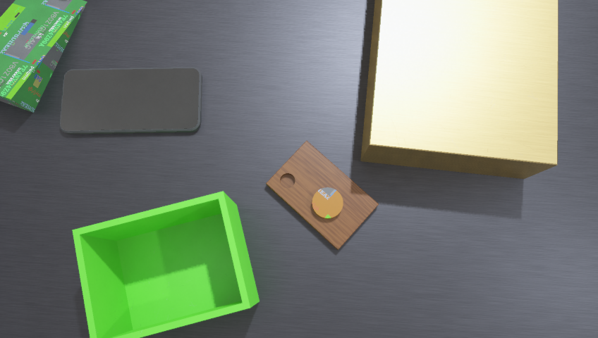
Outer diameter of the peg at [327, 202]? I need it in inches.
about 1.2 inches

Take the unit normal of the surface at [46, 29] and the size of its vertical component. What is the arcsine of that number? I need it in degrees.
about 73 deg

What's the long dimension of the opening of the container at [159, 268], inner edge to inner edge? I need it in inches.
about 4.6 inches

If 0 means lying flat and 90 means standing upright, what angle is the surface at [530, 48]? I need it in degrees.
about 0 deg

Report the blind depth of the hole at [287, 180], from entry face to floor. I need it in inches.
about 0.2 inches

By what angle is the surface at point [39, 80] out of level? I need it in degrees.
about 90 deg

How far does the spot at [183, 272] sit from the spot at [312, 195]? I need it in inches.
about 5.8 inches

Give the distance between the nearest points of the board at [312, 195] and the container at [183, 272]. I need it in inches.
about 1.4 inches

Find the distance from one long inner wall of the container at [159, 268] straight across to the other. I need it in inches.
about 3.4 inches

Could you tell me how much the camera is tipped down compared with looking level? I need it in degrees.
about 78 deg

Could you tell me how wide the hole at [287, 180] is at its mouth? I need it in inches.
about 0.6 inches

